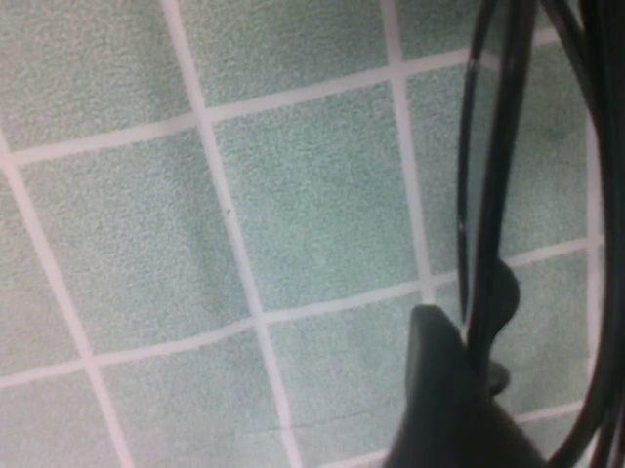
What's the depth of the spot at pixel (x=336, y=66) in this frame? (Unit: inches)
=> 4.7 in
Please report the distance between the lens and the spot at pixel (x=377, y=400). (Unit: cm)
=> 15.2 cm
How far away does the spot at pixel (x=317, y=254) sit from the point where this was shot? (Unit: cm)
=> 13.4 cm
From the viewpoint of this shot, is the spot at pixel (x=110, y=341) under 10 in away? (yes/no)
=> Yes
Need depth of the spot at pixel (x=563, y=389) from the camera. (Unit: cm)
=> 15.8 cm
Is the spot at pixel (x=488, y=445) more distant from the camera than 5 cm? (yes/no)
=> Yes
